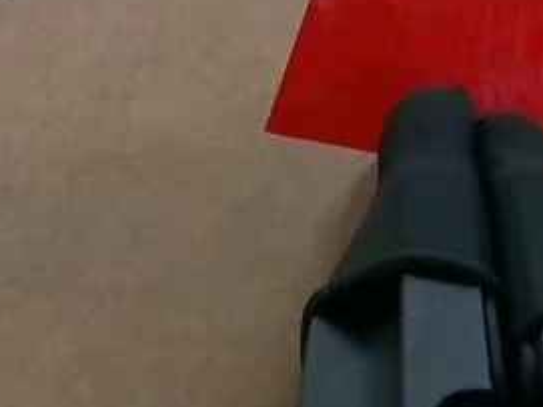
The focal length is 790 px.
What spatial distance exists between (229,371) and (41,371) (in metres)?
0.020

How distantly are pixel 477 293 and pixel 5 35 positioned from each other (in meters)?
0.093

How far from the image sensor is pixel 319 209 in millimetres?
104

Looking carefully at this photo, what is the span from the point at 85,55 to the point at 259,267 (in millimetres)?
46

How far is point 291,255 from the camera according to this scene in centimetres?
10.1

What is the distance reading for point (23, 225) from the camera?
0.347 feet

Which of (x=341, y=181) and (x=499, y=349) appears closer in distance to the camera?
(x=499, y=349)

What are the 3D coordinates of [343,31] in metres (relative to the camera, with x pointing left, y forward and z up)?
(-0.011, 0.121, 0.027)

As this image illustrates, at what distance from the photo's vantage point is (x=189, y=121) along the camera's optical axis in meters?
0.113

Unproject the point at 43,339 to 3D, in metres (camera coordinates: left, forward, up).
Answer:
(0.025, 0.097, -0.015)

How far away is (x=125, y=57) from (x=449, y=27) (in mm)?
50

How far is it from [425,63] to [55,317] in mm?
61

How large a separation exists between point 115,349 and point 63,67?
4.7cm

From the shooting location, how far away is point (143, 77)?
0.119 meters

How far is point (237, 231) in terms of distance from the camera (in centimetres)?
10.3

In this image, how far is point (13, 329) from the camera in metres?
0.098

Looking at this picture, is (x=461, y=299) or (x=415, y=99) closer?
(x=461, y=299)

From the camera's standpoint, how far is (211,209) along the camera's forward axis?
0.105 metres

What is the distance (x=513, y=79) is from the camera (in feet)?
0.373

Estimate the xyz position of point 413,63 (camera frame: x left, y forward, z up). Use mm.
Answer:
(-21, 117, 21)

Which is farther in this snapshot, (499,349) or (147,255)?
(147,255)
